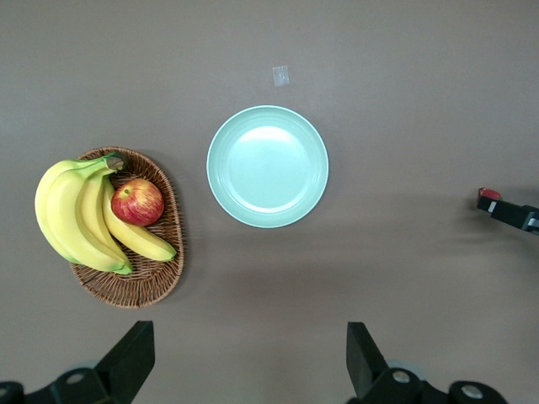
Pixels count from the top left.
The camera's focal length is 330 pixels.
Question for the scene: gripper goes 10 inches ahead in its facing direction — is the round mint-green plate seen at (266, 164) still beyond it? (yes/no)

Yes

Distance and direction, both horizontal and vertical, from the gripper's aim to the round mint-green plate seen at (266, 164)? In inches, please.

0.0 inches right and 3.8 inches up to line up with the round mint-green plate seen at (266, 164).

